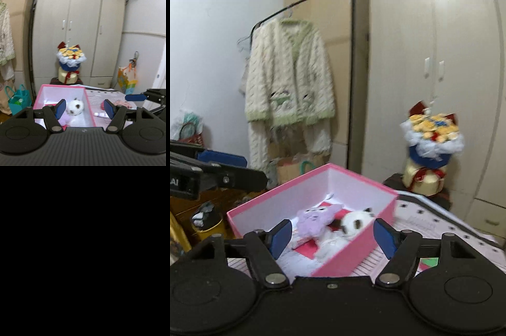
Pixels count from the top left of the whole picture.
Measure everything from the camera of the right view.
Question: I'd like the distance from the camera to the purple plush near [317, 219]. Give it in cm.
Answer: 36.9 centimetres

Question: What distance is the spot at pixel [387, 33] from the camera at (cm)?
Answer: 82.2 centimetres

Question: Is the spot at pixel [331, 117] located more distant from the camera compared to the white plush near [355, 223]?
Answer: Yes

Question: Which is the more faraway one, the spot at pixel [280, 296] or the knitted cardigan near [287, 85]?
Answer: The knitted cardigan near [287, 85]

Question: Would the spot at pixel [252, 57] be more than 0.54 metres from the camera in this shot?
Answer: Yes

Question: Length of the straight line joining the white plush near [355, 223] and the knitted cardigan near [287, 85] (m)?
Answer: 0.890 metres

